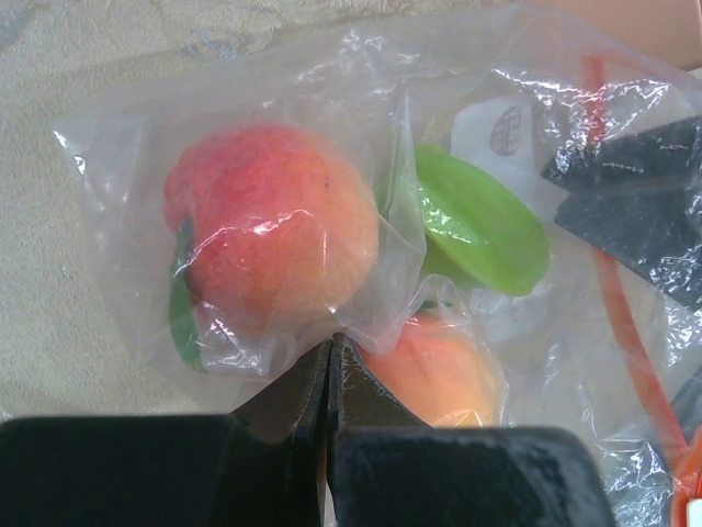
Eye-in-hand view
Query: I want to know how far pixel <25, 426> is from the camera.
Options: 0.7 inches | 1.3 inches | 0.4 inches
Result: 1.3 inches
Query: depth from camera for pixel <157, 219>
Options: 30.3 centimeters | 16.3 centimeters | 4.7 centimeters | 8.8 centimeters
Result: 16.3 centimeters
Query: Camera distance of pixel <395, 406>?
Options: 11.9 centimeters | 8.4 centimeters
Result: 8.4 centimeters
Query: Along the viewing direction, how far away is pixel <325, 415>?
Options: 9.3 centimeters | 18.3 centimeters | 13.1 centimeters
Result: 9.3 centimeters
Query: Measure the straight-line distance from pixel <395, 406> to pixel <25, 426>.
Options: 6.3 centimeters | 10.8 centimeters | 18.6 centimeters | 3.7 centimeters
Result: 6.3 centimeters
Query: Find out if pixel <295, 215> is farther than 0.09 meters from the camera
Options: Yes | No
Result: Yes
